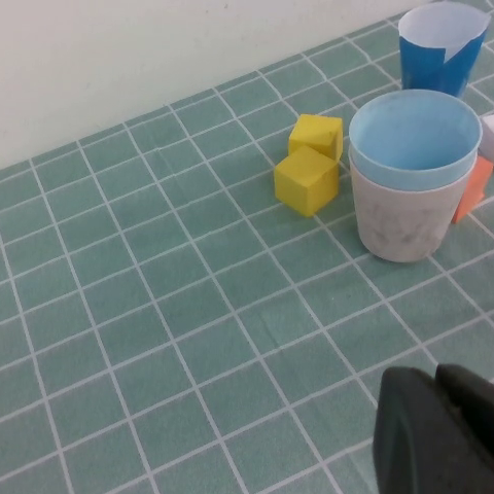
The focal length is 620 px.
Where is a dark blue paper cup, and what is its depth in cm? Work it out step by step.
Position in the image: (444, 33)
Edge pixels: (399, 40), (478, 53)
Apparent size = √((478 - 399)² + (53 - 40)²) = 80 px
Physical size ≈ 5.1 cm
Depth = focal length × physical size / apparent size = 620 × 5.1 / 80 = 39.5 cm
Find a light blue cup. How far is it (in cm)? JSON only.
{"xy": [416, 138], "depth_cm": 42.6}
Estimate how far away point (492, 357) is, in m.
0.40
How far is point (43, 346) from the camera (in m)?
0.46
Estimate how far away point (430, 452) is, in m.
0.08
